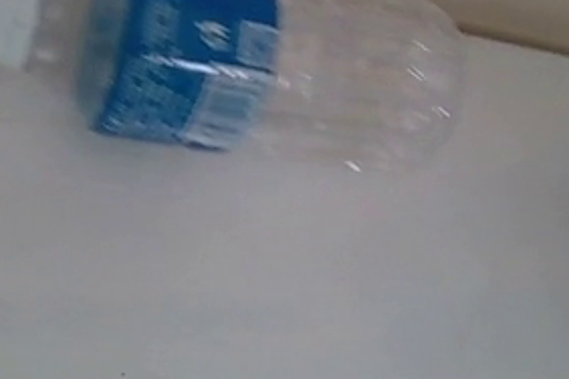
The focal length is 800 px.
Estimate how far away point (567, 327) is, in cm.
32.5
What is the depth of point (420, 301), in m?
0.297
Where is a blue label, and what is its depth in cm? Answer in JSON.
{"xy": [182, 27], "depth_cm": 22.0}
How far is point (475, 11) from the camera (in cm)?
35.9
